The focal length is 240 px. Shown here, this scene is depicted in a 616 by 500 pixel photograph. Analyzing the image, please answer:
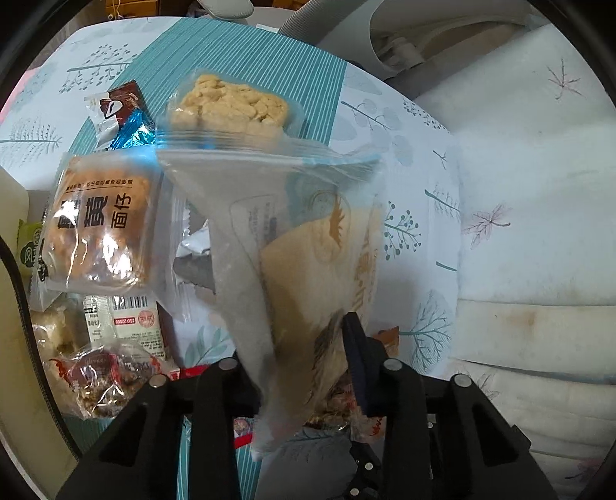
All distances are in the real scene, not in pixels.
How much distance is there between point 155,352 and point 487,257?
0.34m

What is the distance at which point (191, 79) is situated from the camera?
0.418 ft

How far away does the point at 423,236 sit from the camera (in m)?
0.24

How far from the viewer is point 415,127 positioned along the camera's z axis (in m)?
0.26

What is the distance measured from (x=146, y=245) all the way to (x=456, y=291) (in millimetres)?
321

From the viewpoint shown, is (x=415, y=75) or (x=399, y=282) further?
(x=415, y=75)

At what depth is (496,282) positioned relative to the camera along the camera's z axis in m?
0.21

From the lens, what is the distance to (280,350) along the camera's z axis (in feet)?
0.30

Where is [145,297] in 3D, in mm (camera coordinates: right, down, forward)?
(-101, 23, 123)

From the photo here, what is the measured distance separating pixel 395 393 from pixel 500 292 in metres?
0.24

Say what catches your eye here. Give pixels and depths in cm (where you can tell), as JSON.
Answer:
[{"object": "pale bread pack", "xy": [308, 277]}, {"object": "chocolate wrapper", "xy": [119, 108]}, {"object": "puffed rice bar", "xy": [231, 104], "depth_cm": 13.8}, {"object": "orange bun pack", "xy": [100, 231]}, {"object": "clear zip bag", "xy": [269, 185]}]

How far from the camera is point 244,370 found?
81mm

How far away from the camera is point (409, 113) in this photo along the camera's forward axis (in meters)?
0.26

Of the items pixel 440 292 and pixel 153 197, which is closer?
pixel 153 197

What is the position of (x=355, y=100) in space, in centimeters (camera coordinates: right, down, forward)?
(5.5, -18.2, 22.0)

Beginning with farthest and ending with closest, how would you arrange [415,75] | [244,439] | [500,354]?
[415,75] → [500,354] → [244,439]

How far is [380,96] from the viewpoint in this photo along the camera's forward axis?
0.24m

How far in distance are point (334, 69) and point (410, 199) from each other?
0.600ft
